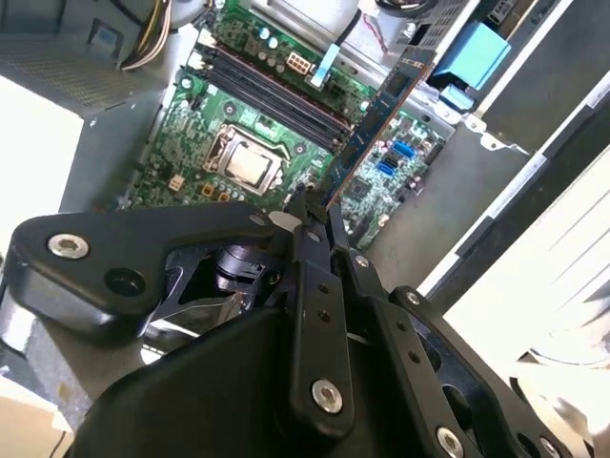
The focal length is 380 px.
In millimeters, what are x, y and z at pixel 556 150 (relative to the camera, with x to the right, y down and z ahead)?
(144, -44, 212)

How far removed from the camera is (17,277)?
63 millimetres

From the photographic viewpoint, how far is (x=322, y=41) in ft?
1.105

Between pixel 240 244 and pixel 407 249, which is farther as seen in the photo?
pixel 407 249

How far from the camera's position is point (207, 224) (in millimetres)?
97

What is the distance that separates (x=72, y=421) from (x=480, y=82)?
0.226 m

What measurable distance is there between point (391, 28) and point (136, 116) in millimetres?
233

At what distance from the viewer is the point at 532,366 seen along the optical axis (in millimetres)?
882

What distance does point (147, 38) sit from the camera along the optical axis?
1.046 ft

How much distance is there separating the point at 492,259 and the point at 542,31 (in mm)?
131

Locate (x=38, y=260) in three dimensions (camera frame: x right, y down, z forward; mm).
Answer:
(-44, 5, 62)

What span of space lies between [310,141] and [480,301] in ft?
0.996

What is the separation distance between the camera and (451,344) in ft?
0.332

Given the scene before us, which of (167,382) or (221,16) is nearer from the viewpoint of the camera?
(167,382)

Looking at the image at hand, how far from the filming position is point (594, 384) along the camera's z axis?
790 millimetres

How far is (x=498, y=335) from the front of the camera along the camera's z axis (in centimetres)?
50.9

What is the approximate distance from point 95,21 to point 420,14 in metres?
0.272

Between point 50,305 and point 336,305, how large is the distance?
0.056 meters

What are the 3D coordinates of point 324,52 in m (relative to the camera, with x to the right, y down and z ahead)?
(0.019, -0.158, 0.337)

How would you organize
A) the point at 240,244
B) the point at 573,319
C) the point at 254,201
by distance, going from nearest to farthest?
the point at 240,244, the point at 254,201, the point at 573,319

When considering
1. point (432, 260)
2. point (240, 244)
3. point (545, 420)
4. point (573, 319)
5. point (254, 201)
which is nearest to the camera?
point (240, 244)

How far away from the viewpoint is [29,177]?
23.0cm

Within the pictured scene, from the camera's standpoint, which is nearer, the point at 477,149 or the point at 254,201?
the point at 477,149
